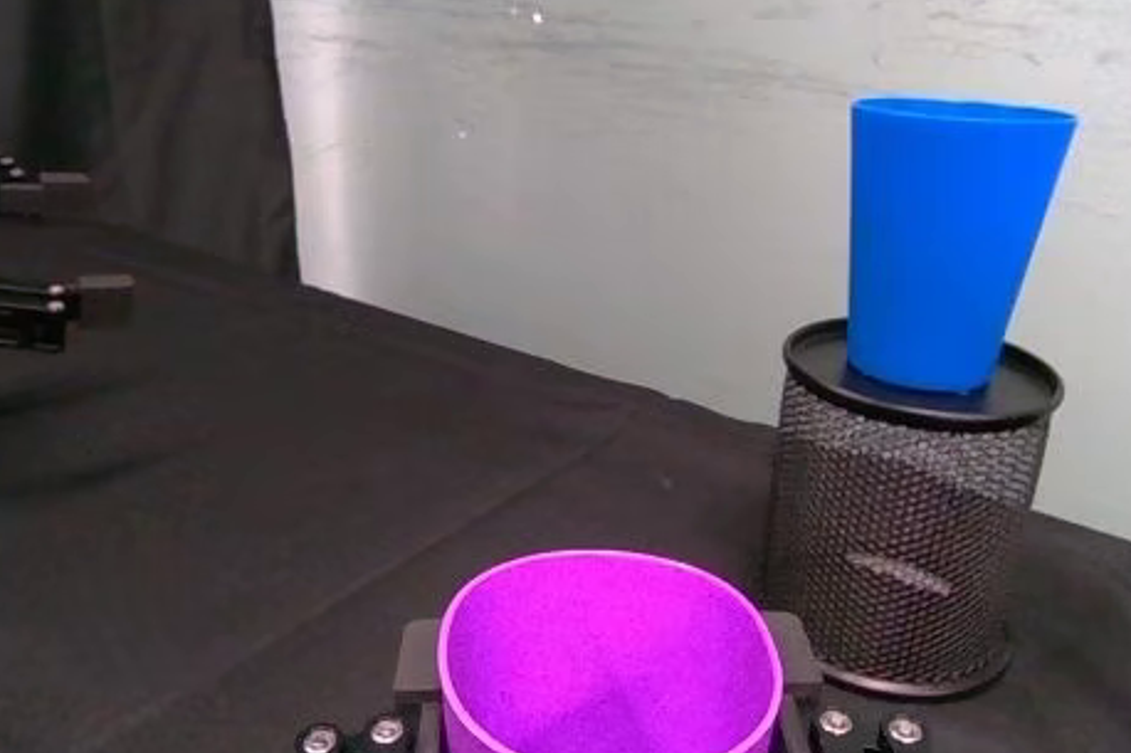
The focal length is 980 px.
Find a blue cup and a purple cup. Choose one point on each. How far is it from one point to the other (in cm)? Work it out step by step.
Blue cup: at (951, 176), depth ~ 26.5 cm
Purple cup: at (611, 675), depth ~ 16.8 cm
Difference in the image plane ~ 14.4 cm
Depth difference = 26.5 - 16.8 = 9.7 cm
Straight-line distance = sqrt(difference in the image plane**2 + depth difference**2) = sqrt(14.4**2 + 9.7**2) = 17.4 cm
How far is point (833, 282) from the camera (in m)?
0.754
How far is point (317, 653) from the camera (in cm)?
31.0
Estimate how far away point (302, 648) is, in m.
0.313
